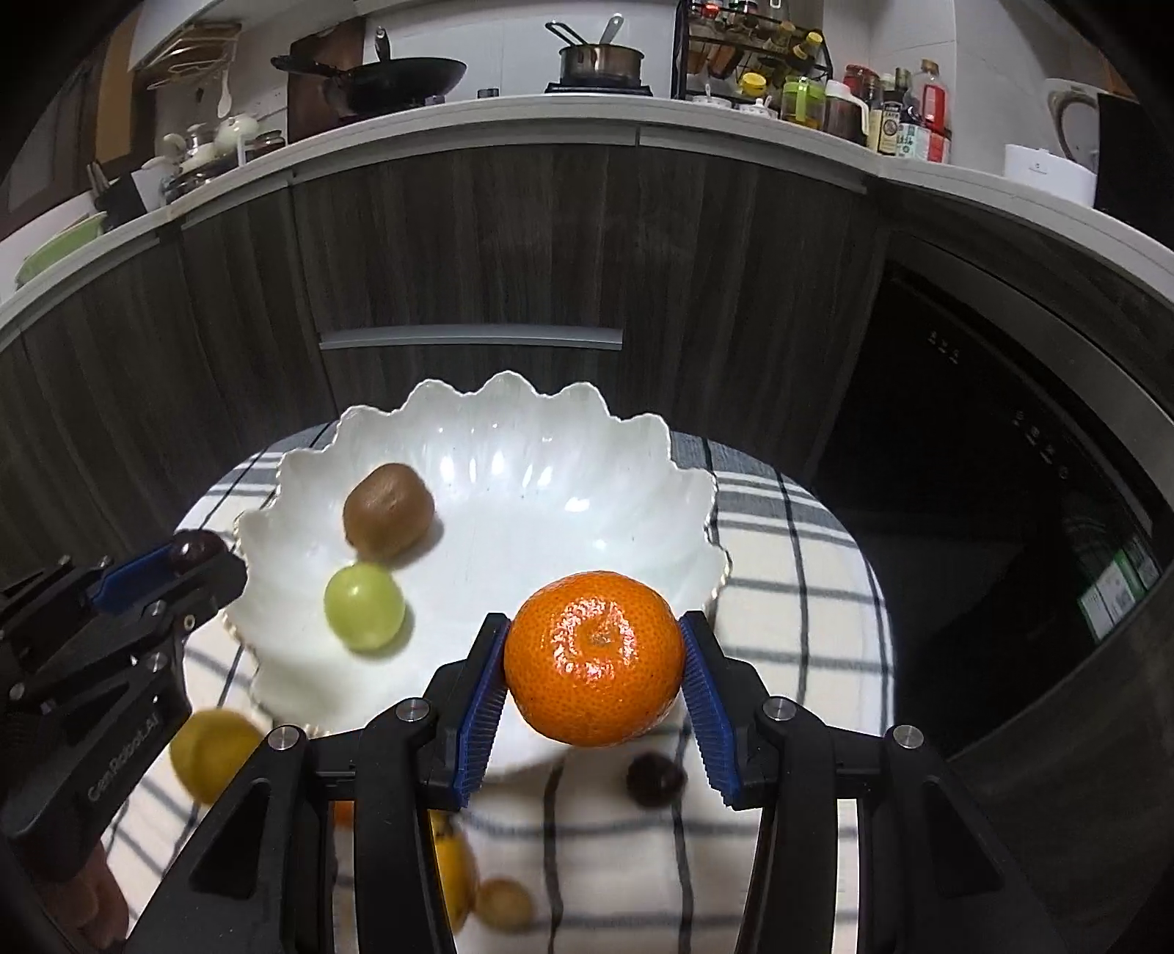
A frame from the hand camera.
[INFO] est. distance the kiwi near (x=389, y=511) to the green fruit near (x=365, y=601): 2.5 in
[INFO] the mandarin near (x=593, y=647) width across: 1.7 in
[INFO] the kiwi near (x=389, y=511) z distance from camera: 10.1 in
